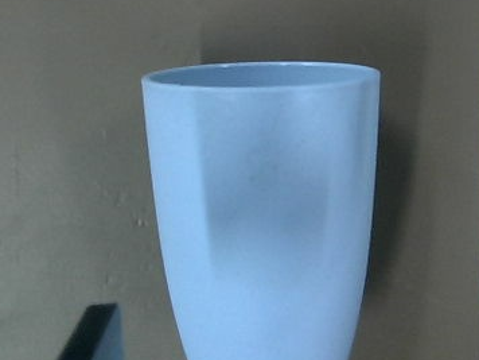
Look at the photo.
Estimate the distance between the fingertips and the cup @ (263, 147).
Answer: Approximately 2 inches
